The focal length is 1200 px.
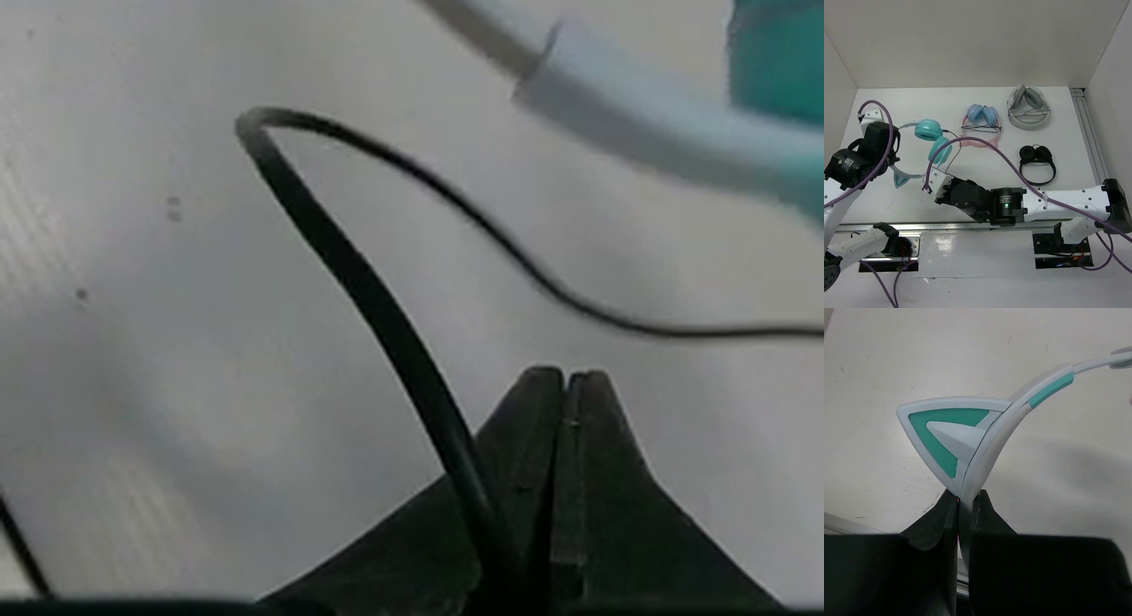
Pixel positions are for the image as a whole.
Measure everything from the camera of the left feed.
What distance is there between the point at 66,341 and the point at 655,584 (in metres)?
0.334

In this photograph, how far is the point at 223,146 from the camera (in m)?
0.420

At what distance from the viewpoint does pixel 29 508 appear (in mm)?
376

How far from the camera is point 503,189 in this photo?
0.444m

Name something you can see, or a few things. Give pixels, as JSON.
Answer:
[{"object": "thin black cable", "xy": [351, 259]}]

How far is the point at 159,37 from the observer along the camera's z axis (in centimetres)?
42.4

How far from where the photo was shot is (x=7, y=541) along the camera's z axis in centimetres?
37.5

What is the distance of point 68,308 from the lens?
1.293 ft

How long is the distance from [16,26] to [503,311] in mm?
188

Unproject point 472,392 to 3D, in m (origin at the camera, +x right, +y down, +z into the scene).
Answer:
(0.022, 0.029, 0.420)

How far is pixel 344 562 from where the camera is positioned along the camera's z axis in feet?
0.289

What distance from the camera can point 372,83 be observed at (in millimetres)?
441

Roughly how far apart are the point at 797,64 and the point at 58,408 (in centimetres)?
28.1

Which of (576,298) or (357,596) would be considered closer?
(357,596)

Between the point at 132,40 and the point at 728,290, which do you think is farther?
the point at 728,290

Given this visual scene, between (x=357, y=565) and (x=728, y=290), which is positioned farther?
(x=728, y=290)

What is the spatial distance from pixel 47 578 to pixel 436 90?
0.210 meters

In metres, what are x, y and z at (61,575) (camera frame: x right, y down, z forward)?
(-0.100, 0.078, 0.374)
